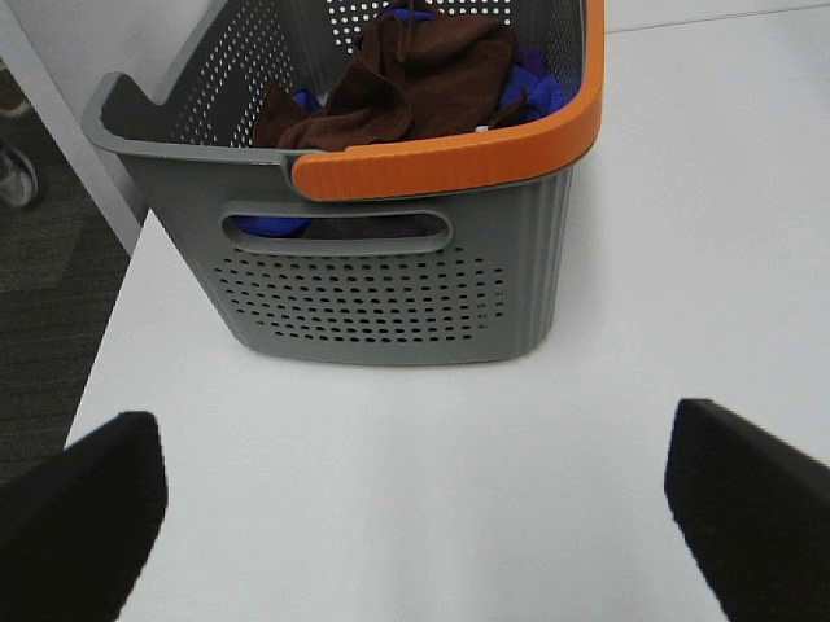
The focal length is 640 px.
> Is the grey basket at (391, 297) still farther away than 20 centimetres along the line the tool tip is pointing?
Yes.
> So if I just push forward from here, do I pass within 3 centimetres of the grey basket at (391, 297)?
No.
